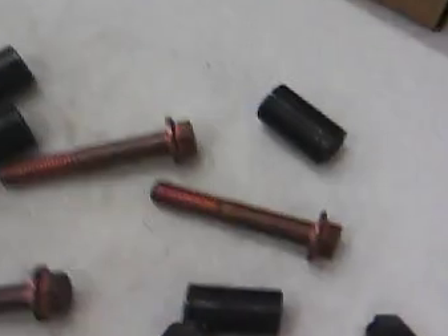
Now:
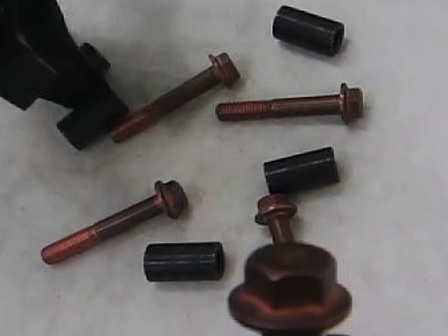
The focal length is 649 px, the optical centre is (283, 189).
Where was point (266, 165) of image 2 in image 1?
[191, 288]
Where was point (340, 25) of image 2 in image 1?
[342, 133]
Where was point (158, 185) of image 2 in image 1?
[38, 271]
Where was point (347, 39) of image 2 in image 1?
[346, 148]
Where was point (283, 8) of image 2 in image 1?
[281, 88]
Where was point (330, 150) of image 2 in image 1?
[278, 296]
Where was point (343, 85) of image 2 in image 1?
[323, 215]
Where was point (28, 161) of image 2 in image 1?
out of view
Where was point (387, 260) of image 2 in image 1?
out of view
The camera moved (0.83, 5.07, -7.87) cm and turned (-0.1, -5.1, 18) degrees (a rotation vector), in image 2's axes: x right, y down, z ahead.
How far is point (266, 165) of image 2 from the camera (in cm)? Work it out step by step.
Same point in image 1: (191, 288)
Lens distortion: small
With the camera's turn undone = (191, 288) rotated by (0.1, 5.1, -18) degrees = (283, 301)
Shift in y = 301 - 165 = 136 px
Pixels from centre = 301 - 189 = 112 px
Depth = (focal length · move down - pixels from centre · move ahead) / shift = (649 · 5.07 - 112 · (-7.87)) / 136 = (3290.43 - (-881.44)) / 136 = 4171.87 / 136 = 30.7 cm
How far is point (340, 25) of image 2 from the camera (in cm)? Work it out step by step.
Same point in image 1: (342, 133)
Lens distortion: small
With the camera's turn undone = (342, 133) rotated by (0.1, 5.1, -18) degrees = (379, 107)
Shift in y = 107 - 25 = 82 px
Pixels from centre = 107 - 189 = -82 px
Depth = (focal length · move down - pixels from centre · move ahead) / shift = (649 · 5.07 - (-82) · (-7.87)) / 82 = (3290.43 - 645.34) / 82 = 2645.09 / 82 = 32.3 cm
